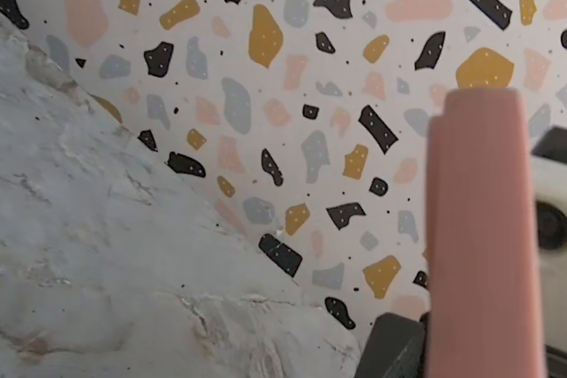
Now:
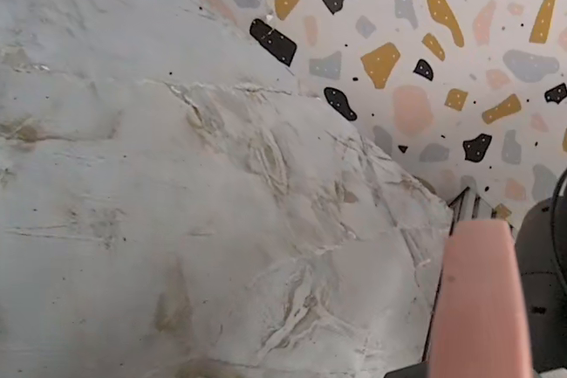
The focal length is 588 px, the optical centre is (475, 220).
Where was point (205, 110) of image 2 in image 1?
[211, 321]
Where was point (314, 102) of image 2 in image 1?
[315, 312]
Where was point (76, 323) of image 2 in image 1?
out of view
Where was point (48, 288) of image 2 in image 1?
out of view
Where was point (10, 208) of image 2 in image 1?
out of view
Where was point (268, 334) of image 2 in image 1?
out of view
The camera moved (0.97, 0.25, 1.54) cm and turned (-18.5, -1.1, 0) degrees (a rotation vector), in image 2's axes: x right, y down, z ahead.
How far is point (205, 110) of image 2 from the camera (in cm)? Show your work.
Match in image 1: (211, 321)
Lens distortion: small, but non-square pixels can throw off triangulation
Depth: about 50.9 cm
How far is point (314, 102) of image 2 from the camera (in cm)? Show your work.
Match in image 1: (315, 312)
Lens distortion: small, but non-square pixels can throw off triangulation
Depth: about 63.0 cm
